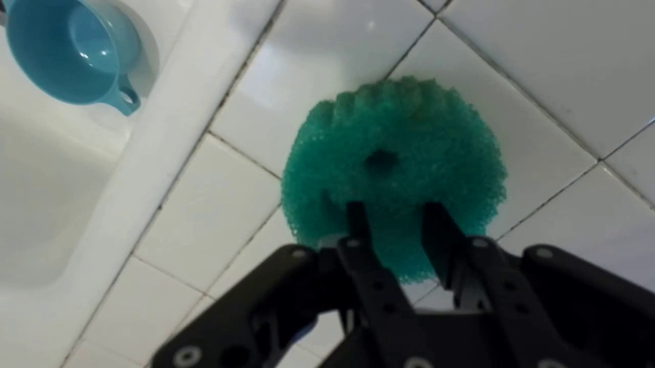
<question>Depth of the surface at (634, 68) from the viewer (cm)? Just the number.</question>
<answer>16</answer>
<question>How far away does the surface at (295, 64) sit from the point where this was shot (cm)? Just the number.</question>
<answer>18</answer>
<question>If I'm looking through this camera, how far away is the surface at (443, 206) (cm)? Just the number.</question>
<answer>16</answer>
